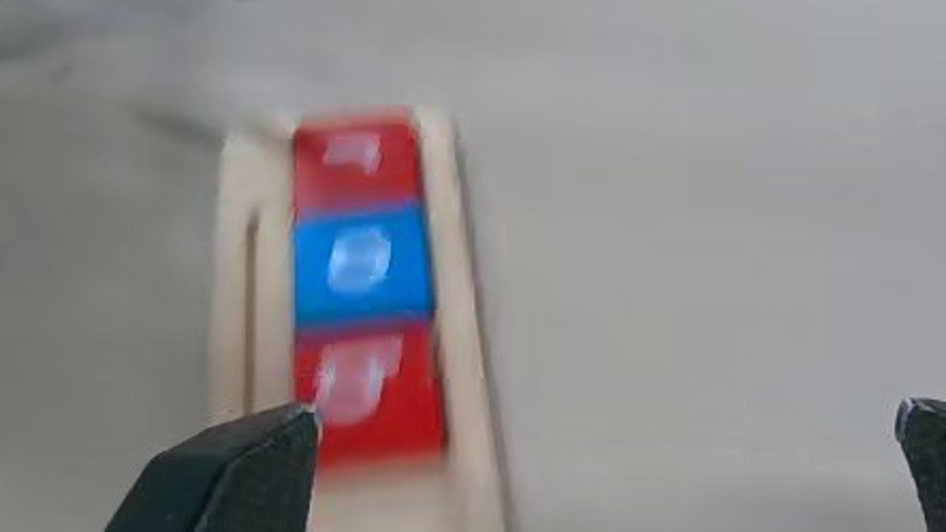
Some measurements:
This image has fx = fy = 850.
Estimate the camera's range to the blue block at 361,268. Answer in mm. Format: JSON

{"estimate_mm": 197}

the blue block at 361,268 broader than 50 millimetres
Format: JSON

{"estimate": false}

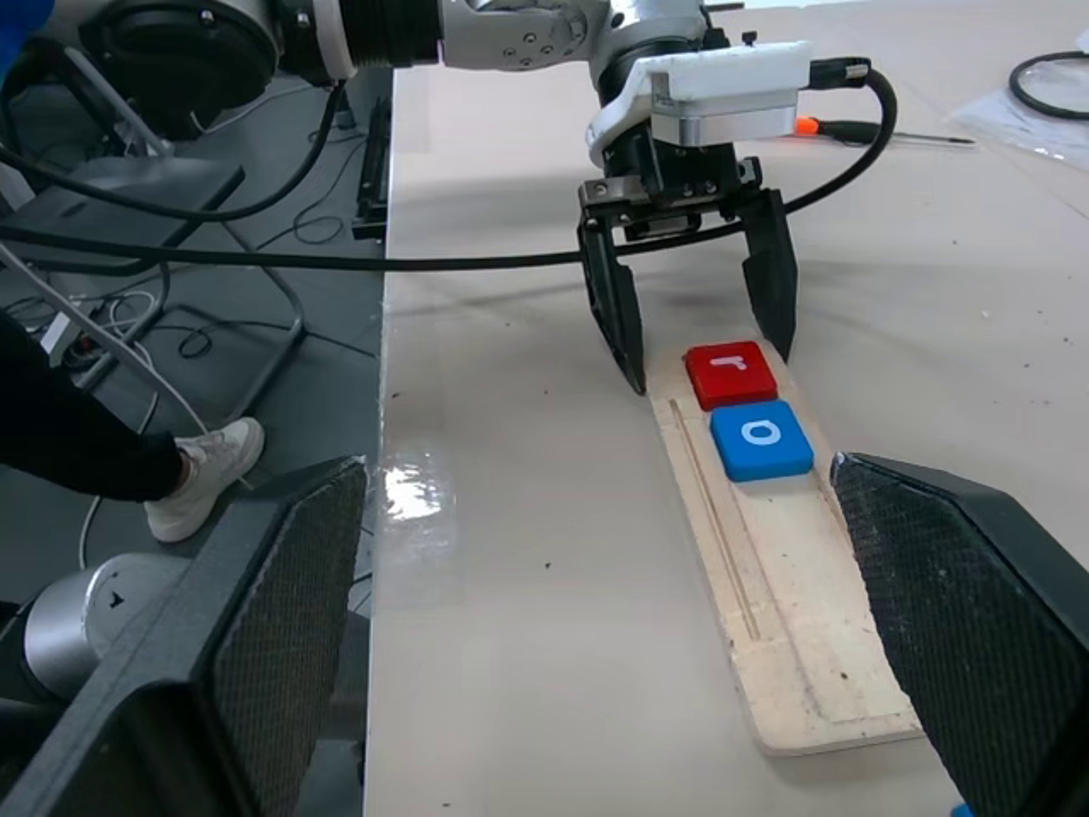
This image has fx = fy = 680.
Estimate the camera's range to the blue block at 761,441. Answer in mm. Format: JSON

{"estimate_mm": 249}

